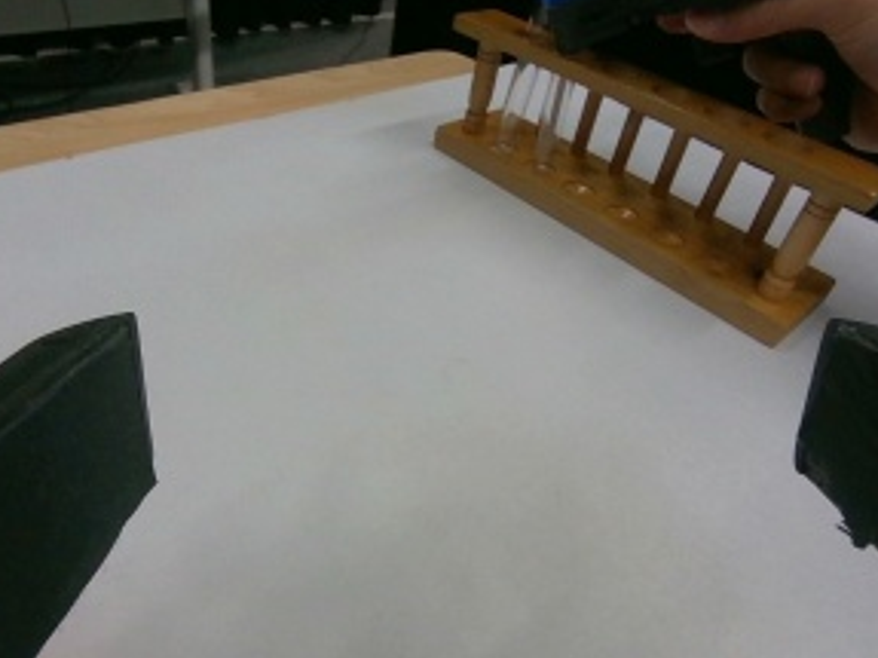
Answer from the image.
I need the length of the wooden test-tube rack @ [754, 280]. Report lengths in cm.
21.4 cm

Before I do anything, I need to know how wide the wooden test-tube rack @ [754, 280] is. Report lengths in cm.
8.7 cm

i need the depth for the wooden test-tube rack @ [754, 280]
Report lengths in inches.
13.4 in

